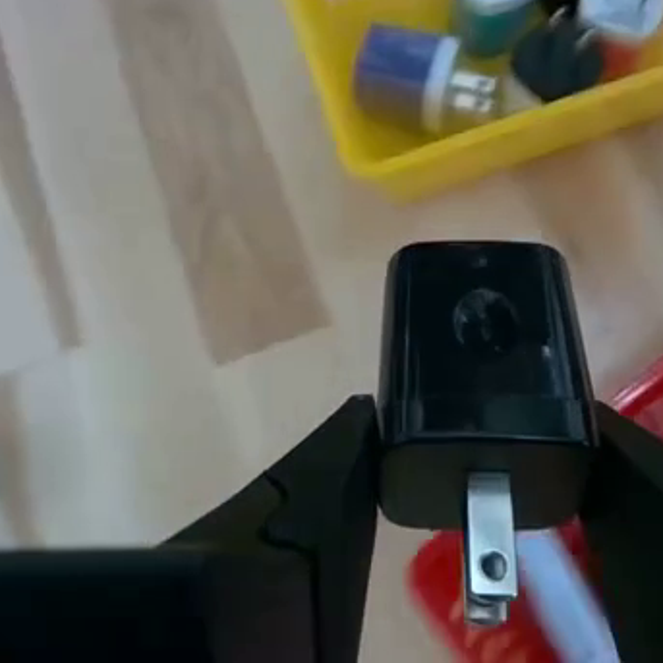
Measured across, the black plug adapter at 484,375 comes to 29 mm.
